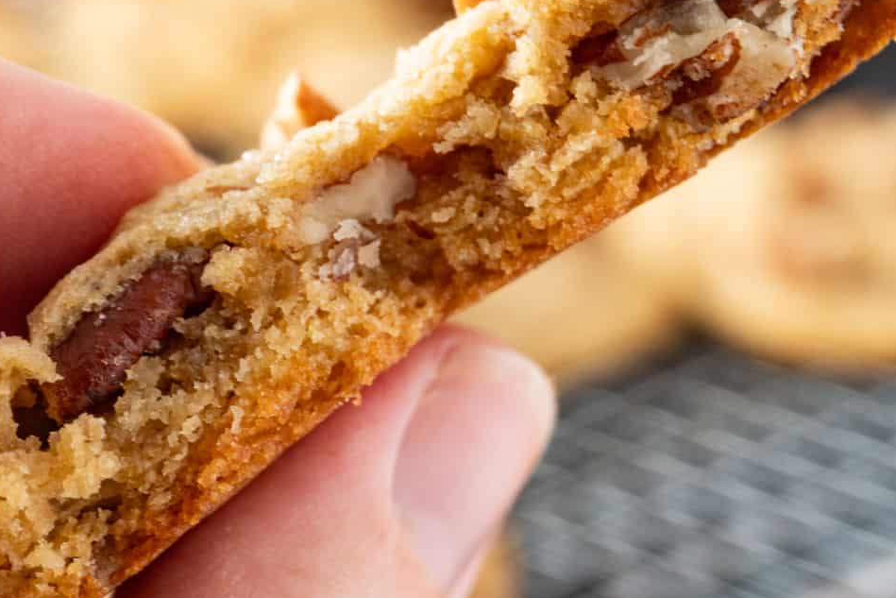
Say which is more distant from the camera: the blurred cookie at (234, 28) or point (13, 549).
Ranking the blurred cookie at (234, 28) and point (13, 549) by depth, the farther comes out as the blurred cookie at (234, 28).
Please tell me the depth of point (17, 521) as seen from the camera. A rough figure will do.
Seen from the camera, point (17, 521) lies at a depth of 0.26 m.
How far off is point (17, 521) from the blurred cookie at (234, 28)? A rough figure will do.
The distance separating the blurred cookie at (234, 28) and point (17, 521) is roughly 0.23 m.
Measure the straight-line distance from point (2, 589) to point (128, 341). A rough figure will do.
The 3D distance between point (2, 589) and point (128, 341) comes to 0.03 m.
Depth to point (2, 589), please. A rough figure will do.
From the lens, point (2, 589) is about 0.26 m away.
